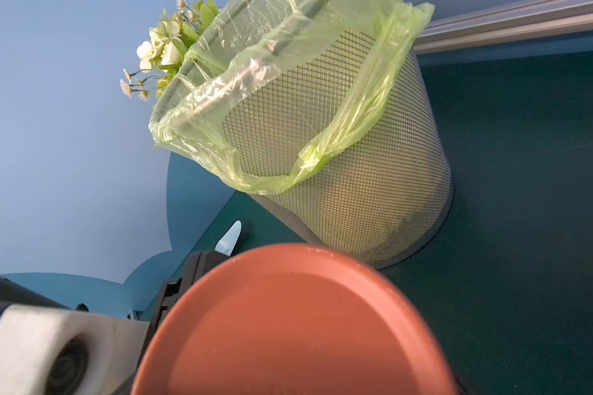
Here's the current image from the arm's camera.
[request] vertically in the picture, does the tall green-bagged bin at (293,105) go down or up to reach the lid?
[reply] down
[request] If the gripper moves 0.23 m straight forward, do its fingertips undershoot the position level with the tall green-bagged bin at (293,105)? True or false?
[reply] false
